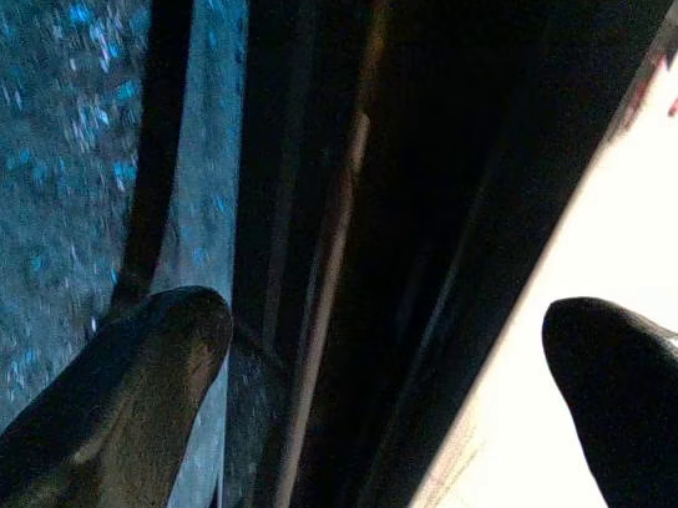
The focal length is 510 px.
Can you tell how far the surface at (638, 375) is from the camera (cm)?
~7.5 cm
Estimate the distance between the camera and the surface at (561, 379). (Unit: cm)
~9.6 cm
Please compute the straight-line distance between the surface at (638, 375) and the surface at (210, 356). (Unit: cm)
~7.3 cm
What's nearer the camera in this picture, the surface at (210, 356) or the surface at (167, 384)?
the surface at (167, 384)
